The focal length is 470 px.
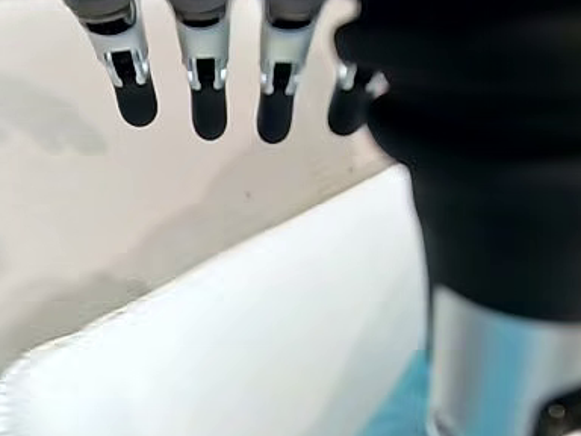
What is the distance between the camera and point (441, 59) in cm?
4.1

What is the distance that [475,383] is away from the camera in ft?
0.169

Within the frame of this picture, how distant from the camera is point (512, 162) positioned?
1.56 inches

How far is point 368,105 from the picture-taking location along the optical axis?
5.1 cm

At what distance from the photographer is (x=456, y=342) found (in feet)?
0.170

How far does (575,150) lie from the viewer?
38 mm

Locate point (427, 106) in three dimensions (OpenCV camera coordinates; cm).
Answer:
(1.3, -1.0, 4.3)

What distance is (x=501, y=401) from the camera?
5.1 centimetres

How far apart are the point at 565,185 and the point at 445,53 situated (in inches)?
0.58

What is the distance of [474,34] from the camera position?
4.0 centimetres

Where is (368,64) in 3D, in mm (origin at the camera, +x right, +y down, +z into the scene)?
(8, -16, 49)

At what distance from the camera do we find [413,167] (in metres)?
0.046

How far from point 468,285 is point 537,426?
17 millimetres

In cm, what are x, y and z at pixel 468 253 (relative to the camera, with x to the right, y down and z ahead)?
(1.7, 0.3, 4.6)

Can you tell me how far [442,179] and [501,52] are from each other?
0.012 meters
